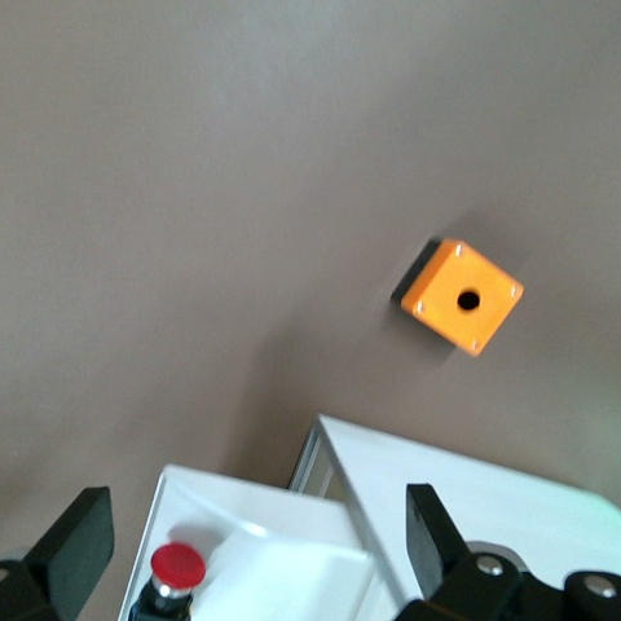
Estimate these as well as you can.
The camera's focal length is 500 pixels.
Prompt: From the tips of the fingers, how far forward along the approach axis is the button at column 179, row 567?
(A) 84 millimetres
(B) 294 millimetres
(C) 157 millimetres
(D) 550 millimetres
Response: (C) 157 millimetres

Prompt: how much left or right till im lined up with the button at column 179, row 567
(A) 63 millimetres to the left
(B) 63 millimetres to the right
Response: (A) 63 millimetres to the left

Prompt: In the picture from the camera on the wrist, what's the up/down difference between the button at column 179, row 567 and the gripper's direction line?
(A) 130 millimetres up
(B) 130 millimetres down
Response: (B) 130 millimetres down

